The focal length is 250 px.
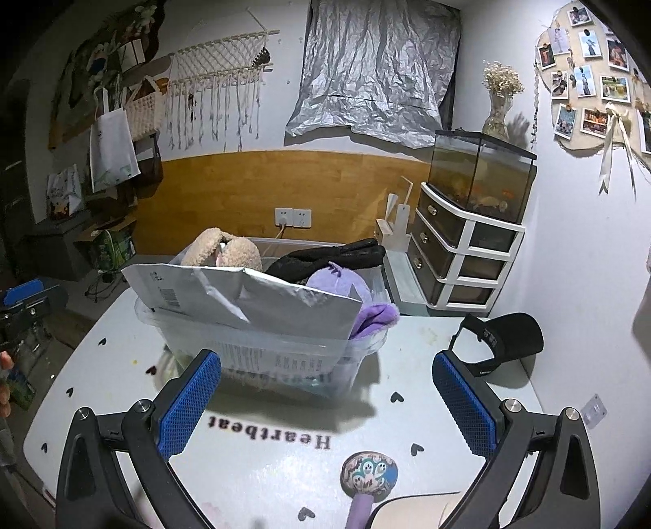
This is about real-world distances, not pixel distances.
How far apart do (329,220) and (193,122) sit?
32.70 inches

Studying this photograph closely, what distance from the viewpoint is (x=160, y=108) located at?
799 millimetres

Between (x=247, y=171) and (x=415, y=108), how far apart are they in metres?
0.778

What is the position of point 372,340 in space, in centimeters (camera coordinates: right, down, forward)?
(5.3, 7.2, 29.1)

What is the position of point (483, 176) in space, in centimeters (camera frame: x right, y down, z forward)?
(36.3, -24.1, 47.0)

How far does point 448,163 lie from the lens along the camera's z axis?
598 mm

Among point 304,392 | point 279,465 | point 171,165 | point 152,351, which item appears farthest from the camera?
point 171,165

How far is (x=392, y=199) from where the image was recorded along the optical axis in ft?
3.316

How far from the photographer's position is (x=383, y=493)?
0.803ft

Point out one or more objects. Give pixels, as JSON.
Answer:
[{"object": "purple handle", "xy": [361, 510]}]

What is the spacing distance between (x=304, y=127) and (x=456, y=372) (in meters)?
1.068

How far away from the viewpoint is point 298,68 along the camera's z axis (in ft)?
2.509

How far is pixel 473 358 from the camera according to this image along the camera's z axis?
0.511 metres

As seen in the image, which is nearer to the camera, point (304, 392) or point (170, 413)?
point (170, 413)

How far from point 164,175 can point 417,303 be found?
1.295 metres

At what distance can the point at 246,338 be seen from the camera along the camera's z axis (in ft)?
0.950

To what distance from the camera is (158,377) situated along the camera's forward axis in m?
0.418

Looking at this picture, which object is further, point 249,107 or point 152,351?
point 249,107
